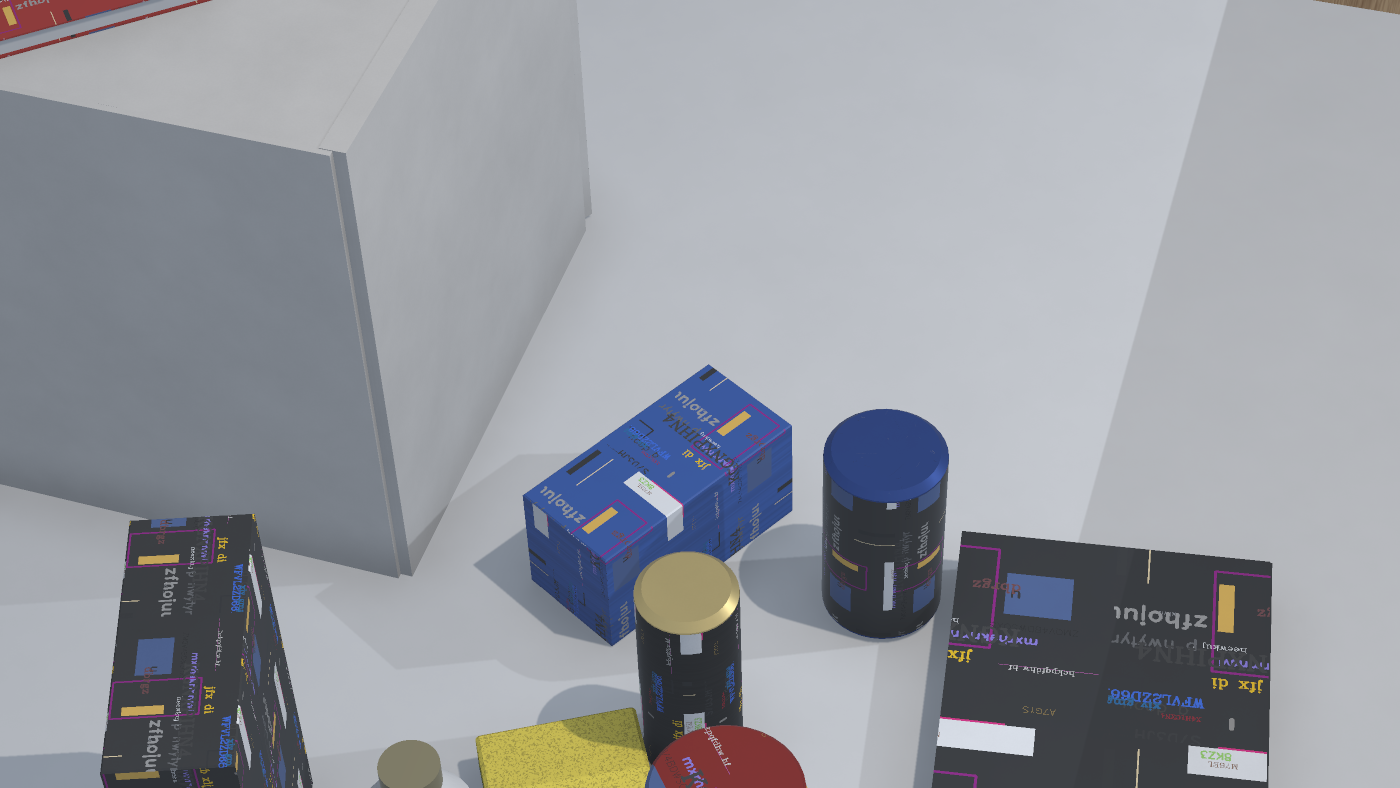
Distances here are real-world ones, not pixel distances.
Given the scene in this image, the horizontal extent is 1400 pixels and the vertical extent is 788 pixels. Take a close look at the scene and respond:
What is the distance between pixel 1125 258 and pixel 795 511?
0.292 meters

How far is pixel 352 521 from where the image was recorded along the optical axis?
1536mm

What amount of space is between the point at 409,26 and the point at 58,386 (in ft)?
1.009

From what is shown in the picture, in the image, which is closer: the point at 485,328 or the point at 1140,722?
the point at 1140,722

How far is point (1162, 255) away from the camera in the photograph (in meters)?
1.725

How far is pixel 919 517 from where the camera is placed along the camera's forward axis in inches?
57.12

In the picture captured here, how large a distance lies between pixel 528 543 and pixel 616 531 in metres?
0.071

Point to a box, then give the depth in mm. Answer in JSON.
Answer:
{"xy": [658, 497], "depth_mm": 1500}

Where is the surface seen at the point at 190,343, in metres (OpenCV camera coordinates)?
(-0.270, -0.027, 1.468)

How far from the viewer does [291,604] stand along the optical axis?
61.04 inches

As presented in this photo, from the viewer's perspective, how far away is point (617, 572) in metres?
1.485

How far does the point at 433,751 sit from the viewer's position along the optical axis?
131.7 cm

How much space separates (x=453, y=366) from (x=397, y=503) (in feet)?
0.291

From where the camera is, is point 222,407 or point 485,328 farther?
point 485,328

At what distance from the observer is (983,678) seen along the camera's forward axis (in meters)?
1.465

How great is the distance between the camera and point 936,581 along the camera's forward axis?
1.508m

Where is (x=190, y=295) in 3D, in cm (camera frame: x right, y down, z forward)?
(-26.4, -5.1, 143.9)

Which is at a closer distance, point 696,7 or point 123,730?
point 123,730
